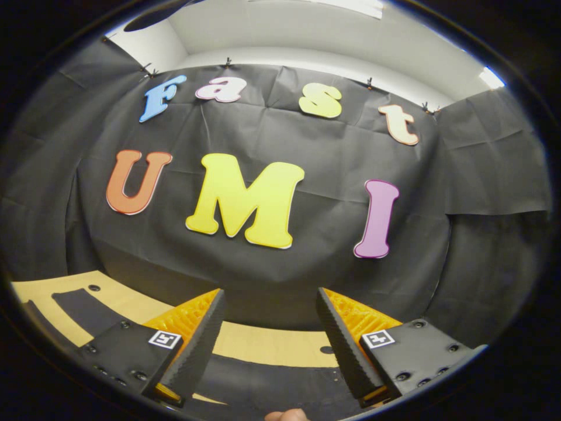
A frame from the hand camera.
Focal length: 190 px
In this picture, how far from the camera is pixel (289, 185) (mm)? Number only.
Answer:
686
which one closer to camera, pixel (141, 222) or pixel (184, 139)?
Answer:
pixel (141, 222)
Can you tell how far pixel (419, 258) is from the camera (mm)? Number only.
Answer:
673
Does the gap between the lens and pixel (142, 119) exceed 1300 mm? (yes/no)
Answer:
No.
Could you tell me how far apart pixel (323, 155) and pixel (289, 185) really are (mm)? Number only.
Answer:
206
How far is pixel (323, 155) from me, looking through this camera (mm)? Number only.
Answer:
719
What's the camera's distance to pixel (377, 213) (mm)? Number only.
Answer:
690
